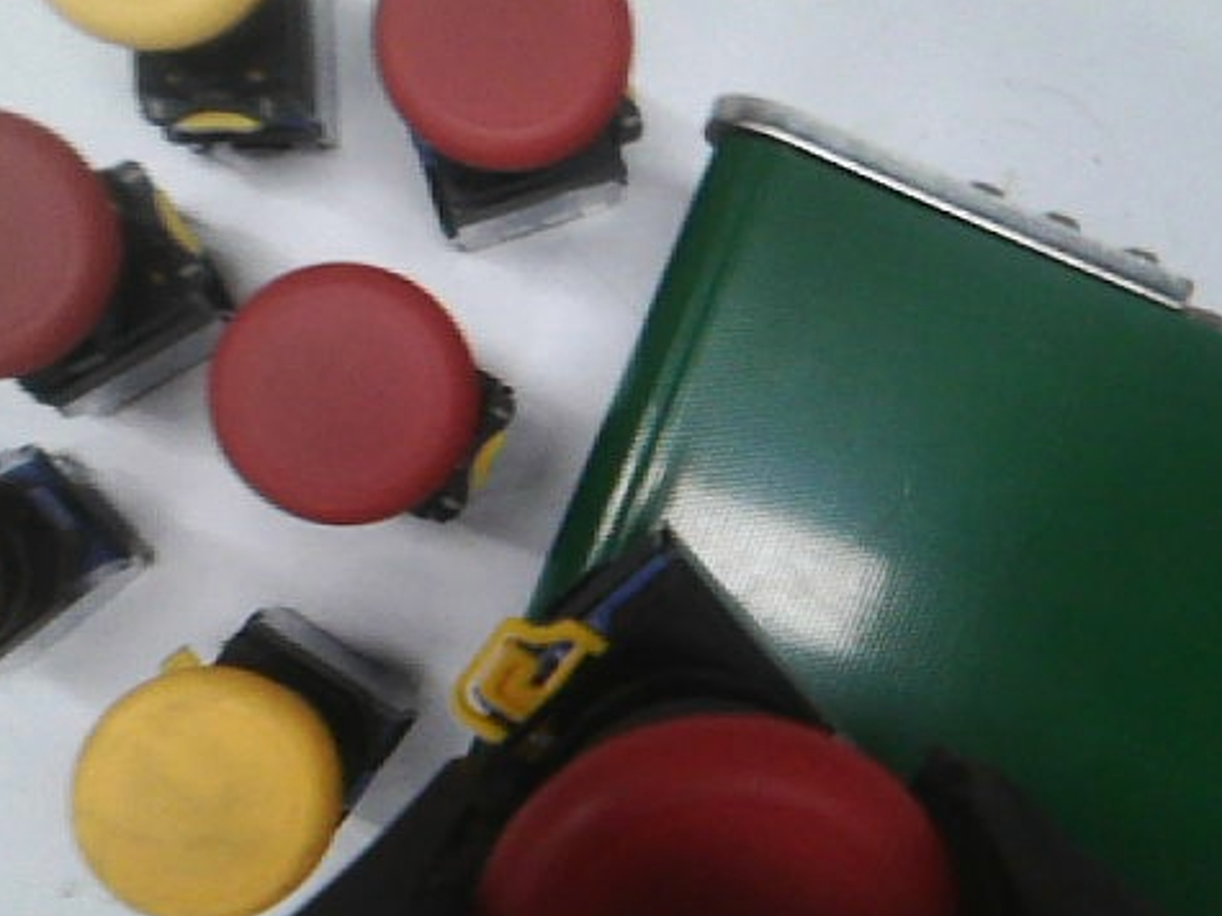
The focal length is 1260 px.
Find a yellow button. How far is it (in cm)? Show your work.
Position in the image: (207, 786)
Edge pixels: (147, 913), (264, 678)
Apparent size = √((264 - 147)² + (913 - 678)²) = 263 px
Real size ≈ 3.8 cm
Depth = focal length × real size / apparent size = 1260 × 3.8 / 263 = 18.2 cm
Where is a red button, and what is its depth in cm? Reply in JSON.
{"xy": [6, 240], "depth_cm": 17.8}
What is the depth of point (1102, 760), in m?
0.205
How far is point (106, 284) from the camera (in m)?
0.184
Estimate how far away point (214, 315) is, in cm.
23.2
